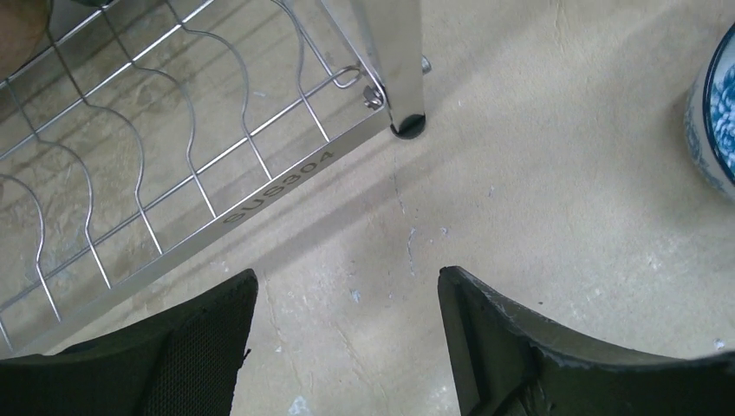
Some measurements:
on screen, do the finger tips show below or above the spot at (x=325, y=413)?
Above
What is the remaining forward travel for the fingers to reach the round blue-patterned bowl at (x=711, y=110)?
0.063 meters
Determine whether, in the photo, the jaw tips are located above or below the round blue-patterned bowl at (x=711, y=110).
Below
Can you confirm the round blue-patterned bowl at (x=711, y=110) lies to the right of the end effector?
Yes
